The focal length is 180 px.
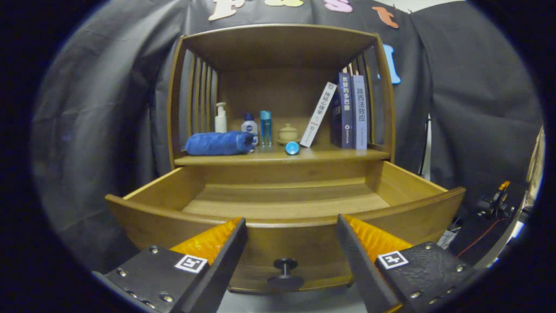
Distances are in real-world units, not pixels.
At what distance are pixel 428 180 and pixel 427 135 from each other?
0.381 m

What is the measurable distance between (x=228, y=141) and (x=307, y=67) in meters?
0.504

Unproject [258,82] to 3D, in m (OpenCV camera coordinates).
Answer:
(-0.086, -0.346, 0.665)

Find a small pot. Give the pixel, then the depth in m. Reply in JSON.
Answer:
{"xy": [288, 133], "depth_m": 0.603}

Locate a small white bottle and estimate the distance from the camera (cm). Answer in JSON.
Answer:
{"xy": [249, 125], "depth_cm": 62.9}

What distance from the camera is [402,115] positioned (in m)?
0.735

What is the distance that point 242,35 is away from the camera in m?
0.362

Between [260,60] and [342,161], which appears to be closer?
[342,161]

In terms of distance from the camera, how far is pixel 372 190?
0.425m

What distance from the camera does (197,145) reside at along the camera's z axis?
1.382 feet

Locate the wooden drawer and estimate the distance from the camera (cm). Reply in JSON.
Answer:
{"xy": [288, 231], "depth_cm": 15.2}

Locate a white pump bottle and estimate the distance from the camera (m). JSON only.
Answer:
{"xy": [220, 118], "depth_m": 0.597}

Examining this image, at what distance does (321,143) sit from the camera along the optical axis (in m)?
0.676

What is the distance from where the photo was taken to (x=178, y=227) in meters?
0.161

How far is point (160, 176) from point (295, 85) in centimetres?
79.1

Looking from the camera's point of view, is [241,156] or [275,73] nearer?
[241,156]

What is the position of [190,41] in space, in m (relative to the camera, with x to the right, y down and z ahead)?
(-0.260, -0.367, 0.344)

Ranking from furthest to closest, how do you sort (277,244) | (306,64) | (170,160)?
(306,64), (170,160), (277,244)

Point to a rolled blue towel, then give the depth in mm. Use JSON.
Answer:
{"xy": [219, 143], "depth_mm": 421}

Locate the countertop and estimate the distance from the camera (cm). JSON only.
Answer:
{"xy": [320, 155], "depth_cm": 39.5}

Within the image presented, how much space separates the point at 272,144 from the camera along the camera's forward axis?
67.9 cm

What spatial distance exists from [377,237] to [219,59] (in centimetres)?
68.6

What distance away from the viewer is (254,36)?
1.229ft
